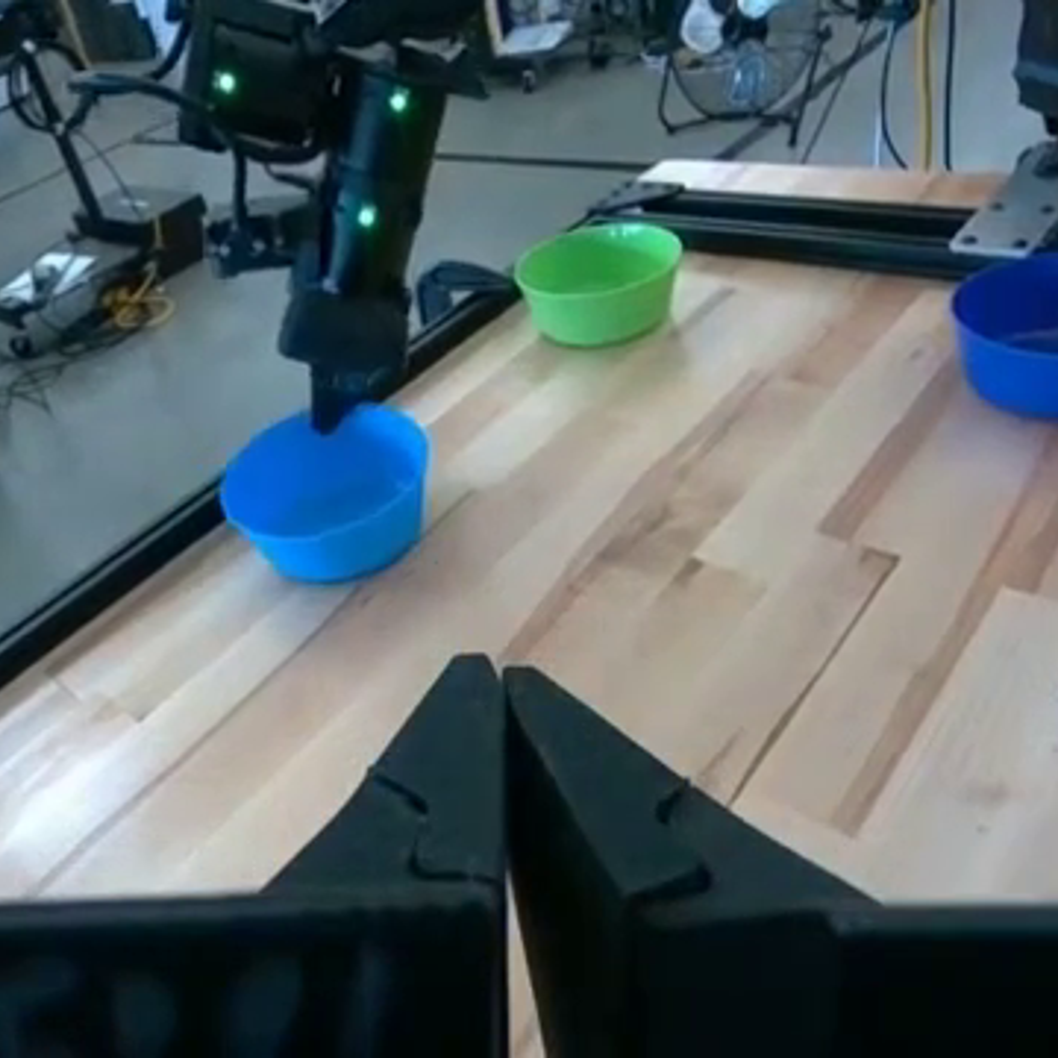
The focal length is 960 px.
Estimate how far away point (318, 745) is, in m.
0.441
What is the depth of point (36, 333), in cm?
310.7
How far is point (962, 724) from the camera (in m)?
0.372
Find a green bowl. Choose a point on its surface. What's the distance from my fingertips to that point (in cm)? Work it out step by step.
Where the fingertips would meet: at (510, 703), depth ≈ 11.0 cm
Green bowl: at (586, 268), depth ≈ 71.5 cm
Forward = object depth - fingertip depth = 71.5 - 11.0 = 60.5 cm
Right of the fingertips ≈ 11.3 cm
Down from the fingertips ≈ -22.1 cm
Total distance = √(forward² + right² + down²) = √(60.5² + 11.3² + (-22.1)²) = 65.4 cm
